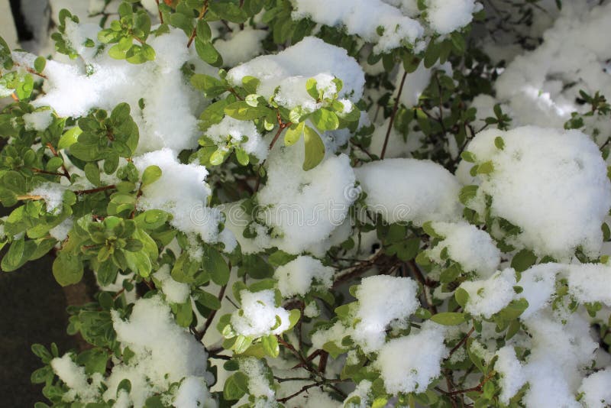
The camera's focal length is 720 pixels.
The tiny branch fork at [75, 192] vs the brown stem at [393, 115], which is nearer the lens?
tiny branch fork
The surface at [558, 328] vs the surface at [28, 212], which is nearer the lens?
surface at [28, 212]
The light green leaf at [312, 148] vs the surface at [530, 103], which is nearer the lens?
light green leaf at [312, 148]
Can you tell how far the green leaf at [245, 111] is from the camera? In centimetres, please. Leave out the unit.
44.3
